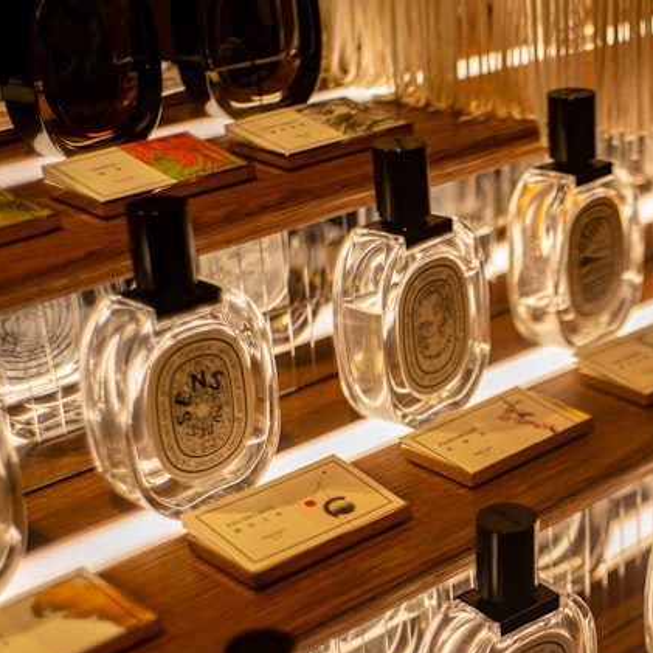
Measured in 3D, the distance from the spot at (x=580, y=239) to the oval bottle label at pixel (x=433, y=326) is 104 mm.
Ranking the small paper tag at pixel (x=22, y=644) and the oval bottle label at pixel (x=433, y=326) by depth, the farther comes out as the oval bottle label.
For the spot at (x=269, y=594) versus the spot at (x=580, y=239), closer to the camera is the spot at (x=269, y=594).
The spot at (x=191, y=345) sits 878 mm from the camera.
